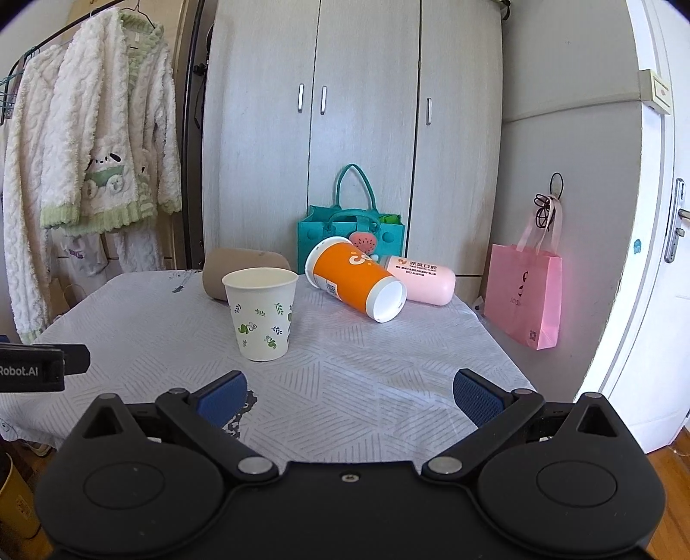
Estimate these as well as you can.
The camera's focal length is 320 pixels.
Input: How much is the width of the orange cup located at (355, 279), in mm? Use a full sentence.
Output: The real-world width of the orange cup located at (355, 279) is close to 70 mm.
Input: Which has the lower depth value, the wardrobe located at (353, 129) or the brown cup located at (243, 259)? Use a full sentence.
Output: Between the wardrobe located at (353, 129) and the brown cup located at (243, 259), the one closer to the camera is the brown cup.
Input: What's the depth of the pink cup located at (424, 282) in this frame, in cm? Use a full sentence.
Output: The pink cup located at (424, 282) has a depth from the camera of 44.6 cm.
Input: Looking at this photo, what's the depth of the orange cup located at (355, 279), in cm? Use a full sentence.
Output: The orange cup located at (355, 279) lies at roughly 40.6 cm from the camera.
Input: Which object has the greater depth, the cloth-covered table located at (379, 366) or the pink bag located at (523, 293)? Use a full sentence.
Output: Ranking the cloth-covered table located at (379, 366) and the pink bag located at (523, 293) by depth, the farther comes out as the pink bag.
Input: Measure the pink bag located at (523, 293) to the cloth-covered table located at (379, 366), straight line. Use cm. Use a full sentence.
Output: The distance of the pink bag located at (523, 293) from the cloth-covered table located at (379, 366) is about 72.6 cm.
